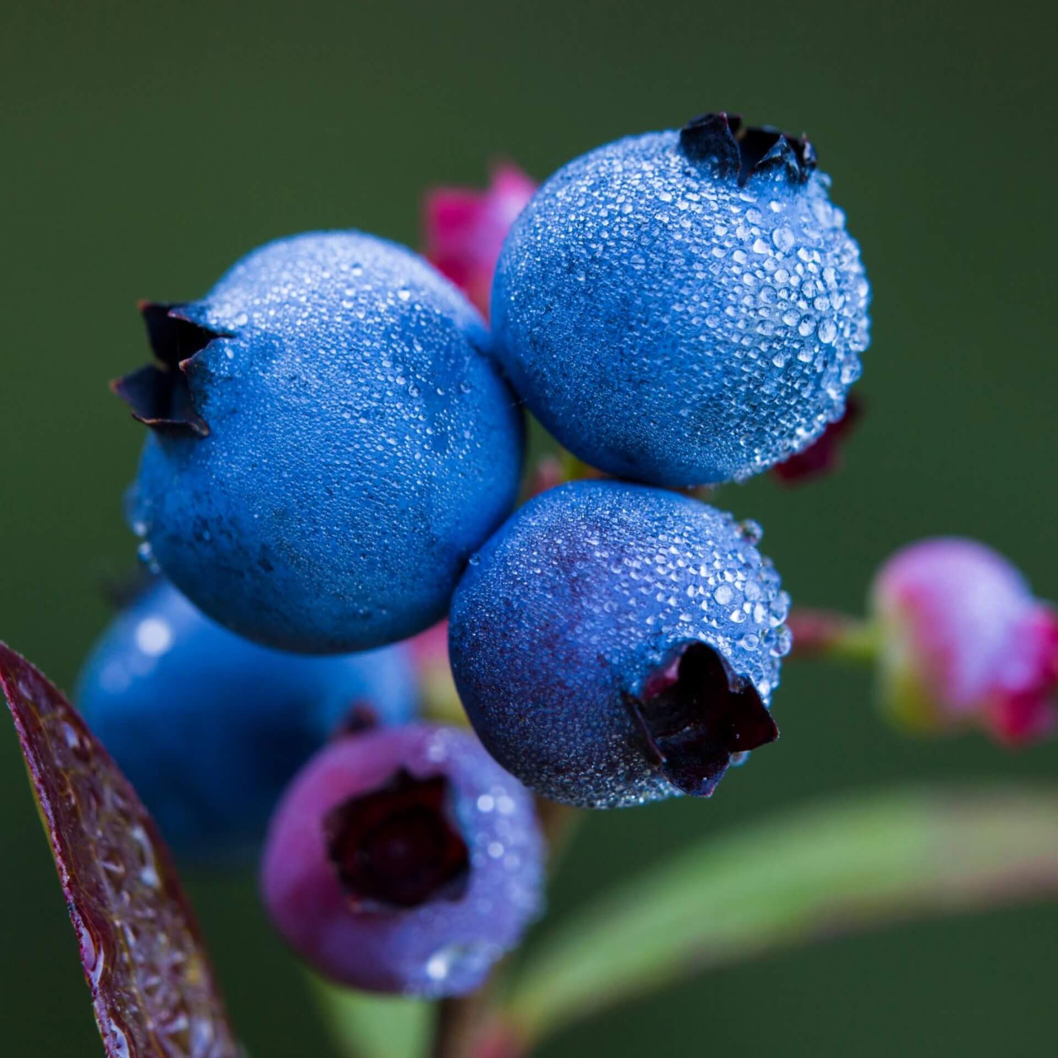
<question>What's the berry cluster's width? No need to be exact.</question>
<answer>1 inch</answer>
<question>Say which is more distant from the camera: the blurred pink berry bud @ (474, 228) or the dark red calyx opening @ (701, 719).
(A) the dark red calyx opening (B) the blurred pink berry bud</question>
<answer>B</answer>
<question>What's the distance to the purple-pink berry @ (403, 861) from the camera position? No need to be exact.</question>
<answer>2 inches</answer>
<question>So how far away from us is the dewy blueberry @ (322, 444) in this picture? No need to be exact.</question>
<answer>2 inches</answer>
